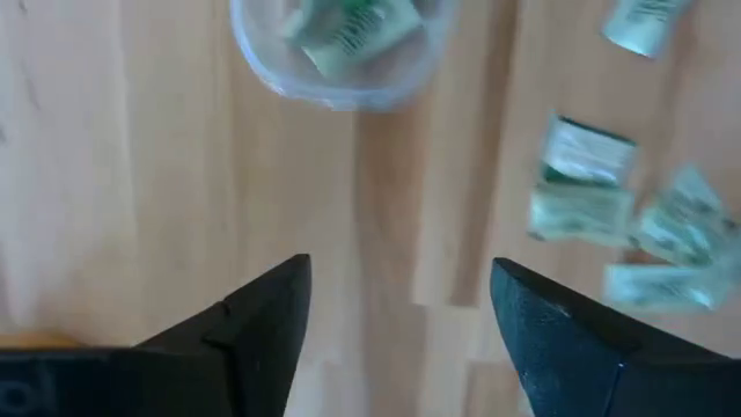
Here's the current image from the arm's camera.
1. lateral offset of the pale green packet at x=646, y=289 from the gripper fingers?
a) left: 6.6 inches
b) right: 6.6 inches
b
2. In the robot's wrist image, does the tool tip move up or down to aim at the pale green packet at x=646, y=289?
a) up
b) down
b
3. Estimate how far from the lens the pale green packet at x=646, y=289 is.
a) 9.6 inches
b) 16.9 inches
a
